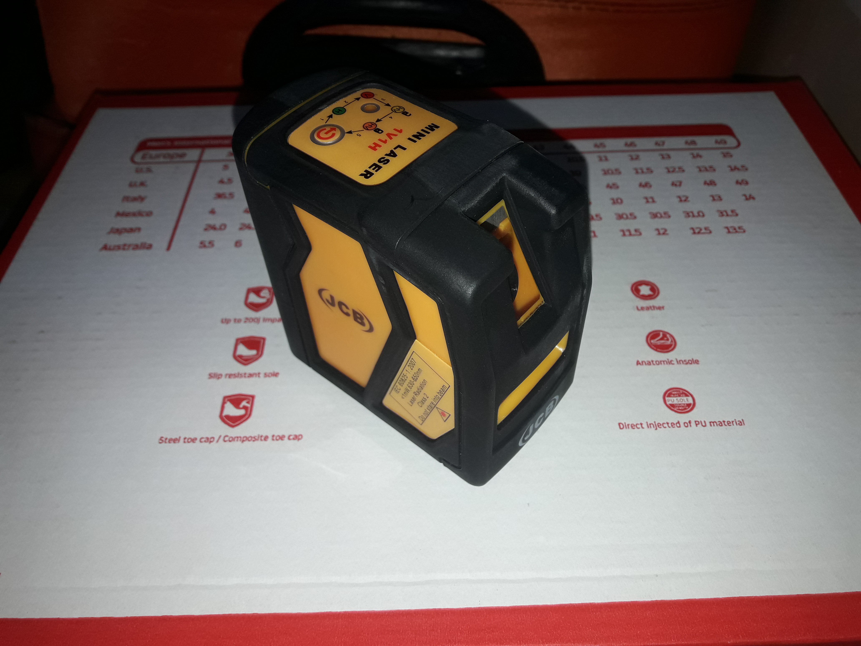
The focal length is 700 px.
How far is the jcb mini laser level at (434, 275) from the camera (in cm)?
21.6
